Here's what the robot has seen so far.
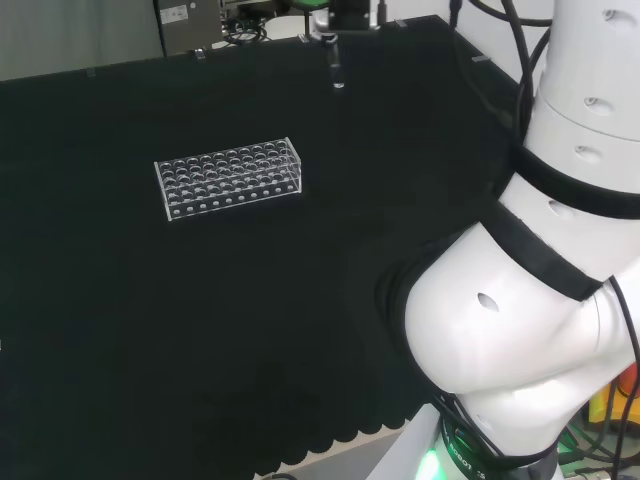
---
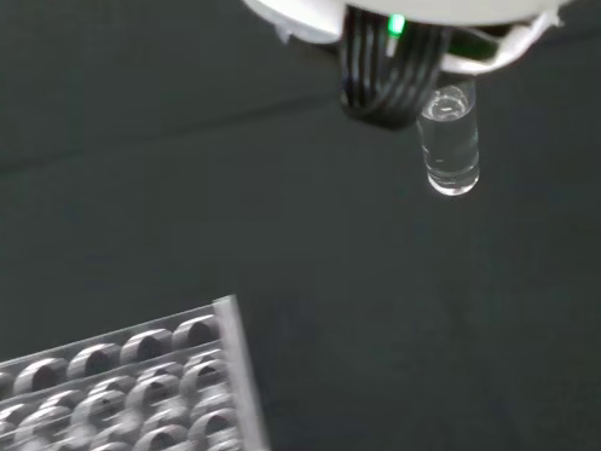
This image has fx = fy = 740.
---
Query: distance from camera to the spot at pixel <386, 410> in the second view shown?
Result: Around 0.402m.
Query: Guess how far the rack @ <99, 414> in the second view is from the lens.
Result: Somewhere near 0.394m.
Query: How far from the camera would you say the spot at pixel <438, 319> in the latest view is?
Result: Estimated at 0.433m.
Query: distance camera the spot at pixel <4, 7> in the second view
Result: Depth: 0.634m.
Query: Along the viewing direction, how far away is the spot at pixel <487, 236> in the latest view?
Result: Roughly 0.468m.
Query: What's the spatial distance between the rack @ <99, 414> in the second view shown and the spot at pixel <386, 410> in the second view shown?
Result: Roughly 0.151m.
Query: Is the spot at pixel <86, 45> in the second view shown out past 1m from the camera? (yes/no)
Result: no
